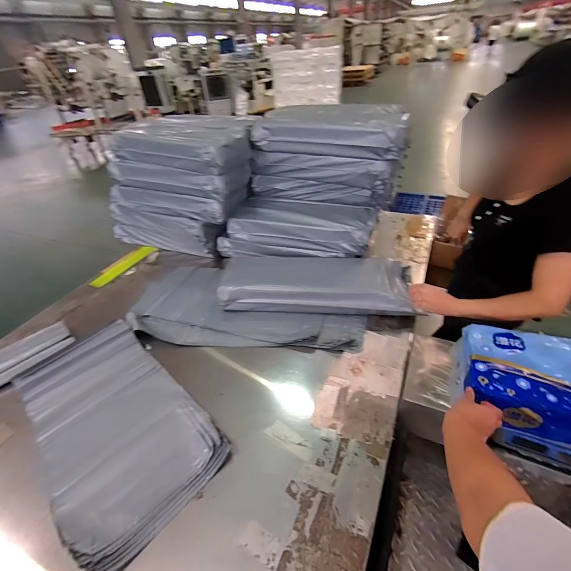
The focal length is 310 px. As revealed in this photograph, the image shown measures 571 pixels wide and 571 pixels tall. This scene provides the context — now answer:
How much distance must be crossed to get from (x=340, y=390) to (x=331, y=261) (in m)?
0.55

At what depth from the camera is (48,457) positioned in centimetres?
79.6

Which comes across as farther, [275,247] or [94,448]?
[275,247]

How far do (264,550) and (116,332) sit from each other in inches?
33.22

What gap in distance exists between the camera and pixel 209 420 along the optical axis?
2.692ft

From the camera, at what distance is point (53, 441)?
0.83 metres

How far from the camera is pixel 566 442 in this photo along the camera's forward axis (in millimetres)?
655

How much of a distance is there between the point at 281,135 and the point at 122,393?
1.12 metres

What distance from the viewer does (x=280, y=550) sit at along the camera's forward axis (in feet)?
2.02

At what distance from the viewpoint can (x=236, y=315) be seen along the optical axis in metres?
1.17

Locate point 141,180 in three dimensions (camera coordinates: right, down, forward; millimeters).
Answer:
(-658, -483, 1404)

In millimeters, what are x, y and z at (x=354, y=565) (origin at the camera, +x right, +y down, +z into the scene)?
(132, 538, 590)

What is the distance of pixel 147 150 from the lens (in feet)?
4.34

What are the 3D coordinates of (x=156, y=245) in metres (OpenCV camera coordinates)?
(-0.677, -0.208, 1.603)

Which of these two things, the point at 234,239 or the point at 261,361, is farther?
the point at 234,239

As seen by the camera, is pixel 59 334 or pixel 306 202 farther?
pixel 306 202

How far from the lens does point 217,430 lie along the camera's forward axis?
2.600ft

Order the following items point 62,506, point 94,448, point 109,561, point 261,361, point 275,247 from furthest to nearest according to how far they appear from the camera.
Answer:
point 275,247
point 261,361
point 94,448
point 62,506
point 109,561

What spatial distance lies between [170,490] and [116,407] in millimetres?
315

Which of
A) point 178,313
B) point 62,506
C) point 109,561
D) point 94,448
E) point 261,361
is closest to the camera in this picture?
point 109,561

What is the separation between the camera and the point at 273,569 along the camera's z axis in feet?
1.95

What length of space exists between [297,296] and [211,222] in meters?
0.53

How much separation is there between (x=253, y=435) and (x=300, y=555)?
0.26m
